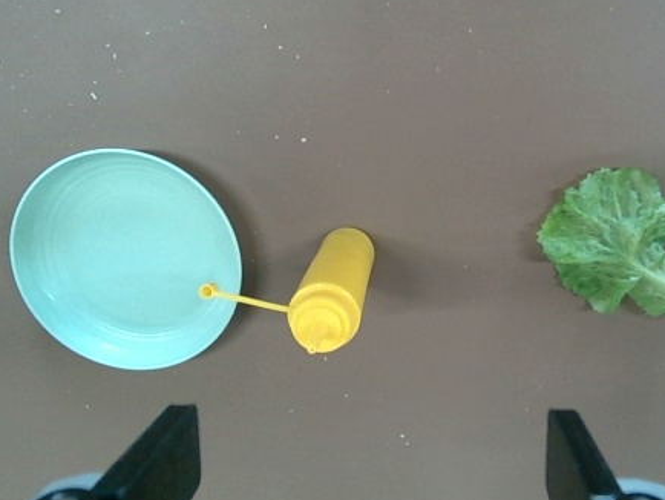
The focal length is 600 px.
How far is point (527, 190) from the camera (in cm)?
50.7
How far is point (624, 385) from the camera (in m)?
0.55
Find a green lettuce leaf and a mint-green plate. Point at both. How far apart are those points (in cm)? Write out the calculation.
Green lettuce leaf: pixel (609, 227), depth ≈ 49.5 cm
Mint-green plate: pixel (118, 238), depth ≈ 51.9 cm
Difference across the image ≈ 42.3 cm
Depth difference = 51.9 - 49.5 = 2.4 cm
Straight-line distance = √(difference across the image² + depth difference²) = √(42.3² + 2.4²) = 42.4 cm
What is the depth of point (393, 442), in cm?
56.7
